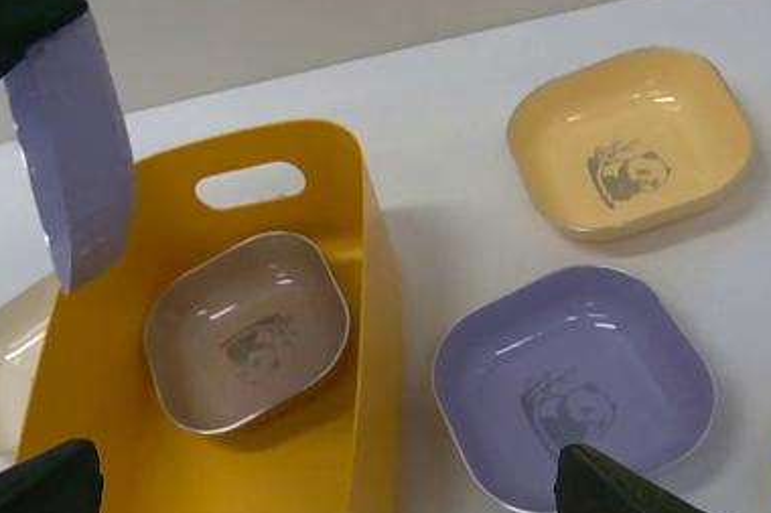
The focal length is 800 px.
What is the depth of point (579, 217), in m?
0.546
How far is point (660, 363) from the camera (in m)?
0.468
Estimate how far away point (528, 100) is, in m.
0.570
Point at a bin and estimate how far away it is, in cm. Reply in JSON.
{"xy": [368, 489], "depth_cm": 41.0}
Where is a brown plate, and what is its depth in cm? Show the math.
Location: (248, 327)
Edge pixels: (154, 383), (337, 283)
Apparent span = √((337 − 154)² + (383 − 283)²) = 209 px
Real span ≈ 14.6 cm
Depth = focal length × real span / apparent span = 800 × 14.6 / 209 = 55.9 cm
